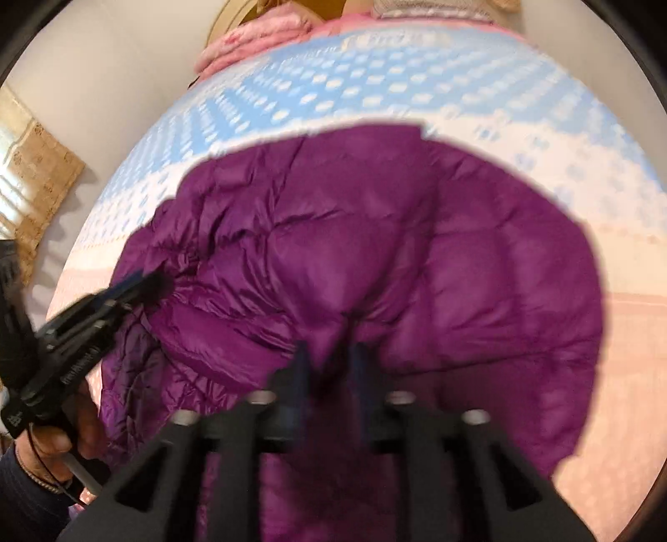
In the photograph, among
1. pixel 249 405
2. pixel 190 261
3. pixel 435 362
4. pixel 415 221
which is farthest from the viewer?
pixel 190 261

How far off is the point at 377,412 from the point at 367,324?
0.176 feet

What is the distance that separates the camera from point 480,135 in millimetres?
189

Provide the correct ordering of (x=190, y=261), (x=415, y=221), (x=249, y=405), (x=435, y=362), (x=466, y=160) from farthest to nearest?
(x=190, y=261), (x=466, y=160), (x=415, y=221), (x=435, y=362), (x=249, y=405)

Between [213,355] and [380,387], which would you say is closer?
[380,387]

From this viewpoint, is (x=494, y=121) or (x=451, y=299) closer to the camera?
(x=451, y=299)

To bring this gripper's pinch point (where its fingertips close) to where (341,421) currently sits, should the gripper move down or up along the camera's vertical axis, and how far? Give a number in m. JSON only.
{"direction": "down", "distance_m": 0.027}

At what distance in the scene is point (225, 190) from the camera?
186 mm

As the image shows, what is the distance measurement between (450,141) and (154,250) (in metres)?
0.29

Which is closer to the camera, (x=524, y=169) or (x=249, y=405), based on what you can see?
(x=249, y=405)

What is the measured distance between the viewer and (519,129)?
0.18 meters

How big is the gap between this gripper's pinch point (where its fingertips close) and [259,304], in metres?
0.05

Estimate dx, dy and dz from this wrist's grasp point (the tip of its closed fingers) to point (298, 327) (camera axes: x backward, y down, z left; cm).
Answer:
(-0.3, -1.4, 1.5)

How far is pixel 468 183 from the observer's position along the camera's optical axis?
0.14 m

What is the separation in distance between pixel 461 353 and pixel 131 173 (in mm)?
747

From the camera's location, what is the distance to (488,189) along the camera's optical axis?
0.446 feet

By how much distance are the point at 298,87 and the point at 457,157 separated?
13.50 inches

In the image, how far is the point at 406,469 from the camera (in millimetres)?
48

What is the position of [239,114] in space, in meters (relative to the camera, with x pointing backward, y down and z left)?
(-0.359, -0.297, 0.150)

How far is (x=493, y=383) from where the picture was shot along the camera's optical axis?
9.3 cm

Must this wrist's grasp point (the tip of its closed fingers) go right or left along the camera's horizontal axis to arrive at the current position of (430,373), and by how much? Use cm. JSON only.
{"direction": "right", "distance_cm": 4.8}

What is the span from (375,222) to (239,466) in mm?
117

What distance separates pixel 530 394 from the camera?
0.08 meters

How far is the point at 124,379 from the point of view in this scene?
0.15 meters

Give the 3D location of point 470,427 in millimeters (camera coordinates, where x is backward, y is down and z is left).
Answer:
(-56, 41, -41)

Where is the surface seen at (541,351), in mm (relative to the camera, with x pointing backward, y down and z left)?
(-92, 34, -109)

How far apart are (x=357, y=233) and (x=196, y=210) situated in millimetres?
143
